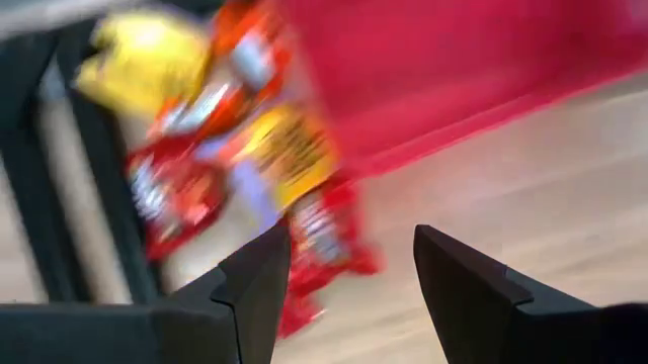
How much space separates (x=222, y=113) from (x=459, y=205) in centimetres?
17.3

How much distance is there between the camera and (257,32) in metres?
0.21

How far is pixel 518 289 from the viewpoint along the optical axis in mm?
64

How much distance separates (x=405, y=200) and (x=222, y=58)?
156mm

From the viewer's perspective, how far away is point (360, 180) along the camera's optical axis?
8.93 inches

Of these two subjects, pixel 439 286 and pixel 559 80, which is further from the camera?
pixel 559 80

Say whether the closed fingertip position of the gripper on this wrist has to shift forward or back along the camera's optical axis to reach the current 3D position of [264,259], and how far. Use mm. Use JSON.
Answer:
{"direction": "back", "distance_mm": 33}

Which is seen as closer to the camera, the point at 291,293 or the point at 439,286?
the point at 439,286

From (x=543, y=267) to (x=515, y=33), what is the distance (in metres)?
0.16

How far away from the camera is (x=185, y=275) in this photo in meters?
0.23

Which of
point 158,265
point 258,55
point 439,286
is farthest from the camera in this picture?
point 158,265

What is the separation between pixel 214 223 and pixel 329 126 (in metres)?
0.10

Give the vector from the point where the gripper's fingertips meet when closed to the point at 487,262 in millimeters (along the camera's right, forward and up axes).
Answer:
(28, -32, 1)

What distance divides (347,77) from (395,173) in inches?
2.88

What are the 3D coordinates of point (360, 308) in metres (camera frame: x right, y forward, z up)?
(0.025, 0.233, -0.088)

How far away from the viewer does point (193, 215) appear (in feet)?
0.72

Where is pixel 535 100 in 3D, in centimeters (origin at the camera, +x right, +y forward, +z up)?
(14.3, 22.2, 5.8)

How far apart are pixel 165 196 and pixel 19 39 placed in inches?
5.18

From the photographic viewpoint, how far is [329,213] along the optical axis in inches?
8.64

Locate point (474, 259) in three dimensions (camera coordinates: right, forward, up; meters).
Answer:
(0.036, 0.079, -0.018)

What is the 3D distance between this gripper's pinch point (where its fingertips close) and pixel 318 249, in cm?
11.3

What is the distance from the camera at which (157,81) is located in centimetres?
20.7

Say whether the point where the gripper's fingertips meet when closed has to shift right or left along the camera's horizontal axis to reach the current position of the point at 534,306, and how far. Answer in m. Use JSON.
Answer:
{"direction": "right", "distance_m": 0.027}

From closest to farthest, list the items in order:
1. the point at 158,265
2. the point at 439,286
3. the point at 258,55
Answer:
the point at 439,286, the point at 258,55, the point at 158,265

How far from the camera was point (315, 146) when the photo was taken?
216mm

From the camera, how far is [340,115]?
0.730ft

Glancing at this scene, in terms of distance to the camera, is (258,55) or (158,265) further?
(158,265)
